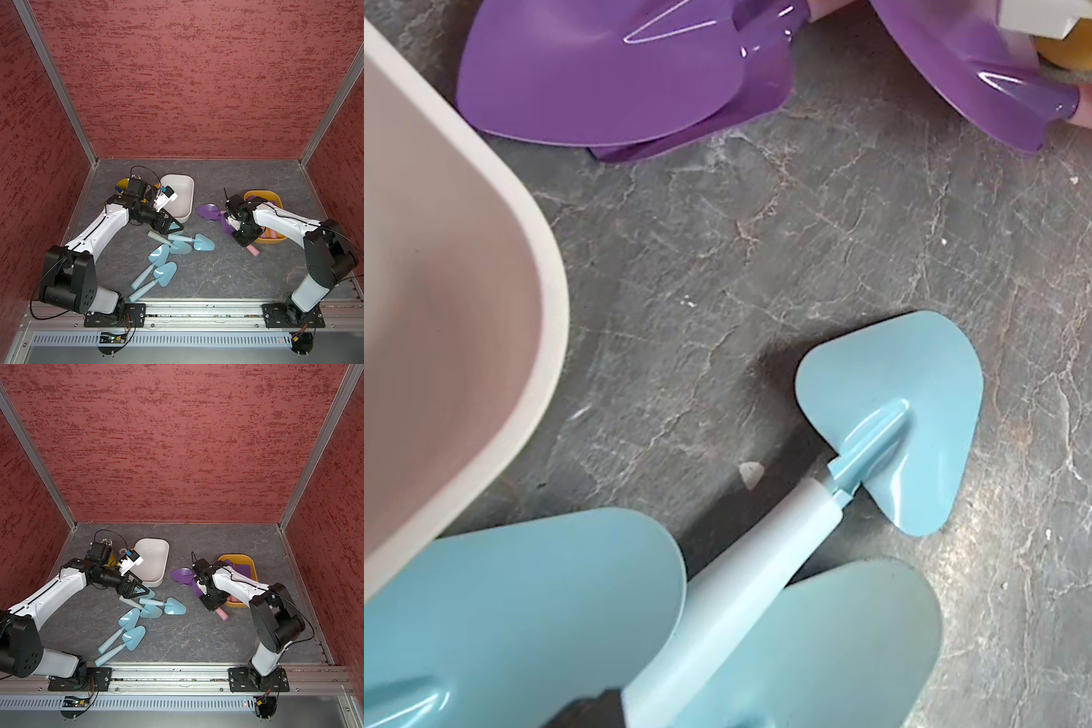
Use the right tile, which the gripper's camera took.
* **the surface at (983, 610) depth (from camera) (mm):** 267
* **nearer to lens (the surface at (523, 215) / the surface at (446, 256)):** surface at (523, 215)
* **camera range to the surface at (442, 480) (mm):** 178
* **sensor-to-surface at (874, 326) distance (mm):** 270
